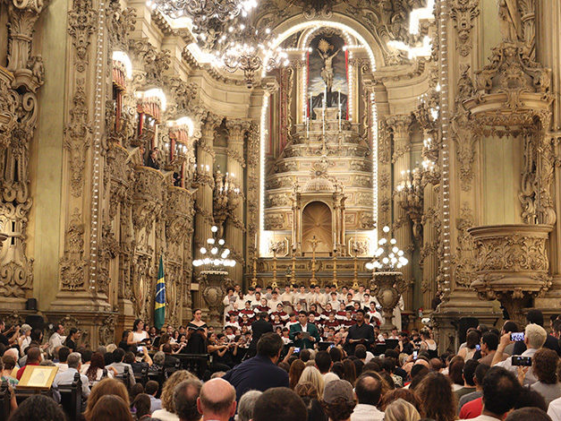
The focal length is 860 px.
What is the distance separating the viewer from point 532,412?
3.93 metres

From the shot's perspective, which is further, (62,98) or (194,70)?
(194,70)

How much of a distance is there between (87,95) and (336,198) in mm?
19194

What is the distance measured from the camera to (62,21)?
68.1 feet

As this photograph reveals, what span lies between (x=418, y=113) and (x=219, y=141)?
959cm

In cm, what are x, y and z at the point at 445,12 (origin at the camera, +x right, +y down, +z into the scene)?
(375, -452, 1951)

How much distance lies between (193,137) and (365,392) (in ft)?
92.0

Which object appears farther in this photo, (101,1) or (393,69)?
(393,69)

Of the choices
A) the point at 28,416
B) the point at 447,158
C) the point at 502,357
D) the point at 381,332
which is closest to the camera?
the point at 28,416

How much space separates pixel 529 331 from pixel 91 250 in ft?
45.9

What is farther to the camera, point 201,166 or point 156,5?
point 201,166

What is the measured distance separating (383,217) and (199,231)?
7.92 meters

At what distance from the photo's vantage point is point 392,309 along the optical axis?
3093 centimetres

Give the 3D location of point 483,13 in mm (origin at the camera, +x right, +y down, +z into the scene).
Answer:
(4346, -4203, 18324)

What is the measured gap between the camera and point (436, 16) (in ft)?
67.8

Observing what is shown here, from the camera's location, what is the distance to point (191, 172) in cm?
3380

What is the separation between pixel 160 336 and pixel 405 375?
10.8 metres

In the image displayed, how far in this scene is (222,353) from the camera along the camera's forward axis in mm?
17193

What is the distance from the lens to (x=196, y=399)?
527 centimetres

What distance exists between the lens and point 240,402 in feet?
18.6

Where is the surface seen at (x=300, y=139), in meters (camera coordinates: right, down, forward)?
(0.92, -3.33, 40.12)

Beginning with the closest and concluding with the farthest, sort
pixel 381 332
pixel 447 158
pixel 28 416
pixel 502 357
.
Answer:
pixel 28 416 < pixel 502 357 < pixel 447 158 < pixel 381 332

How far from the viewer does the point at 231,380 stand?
24.3 ft
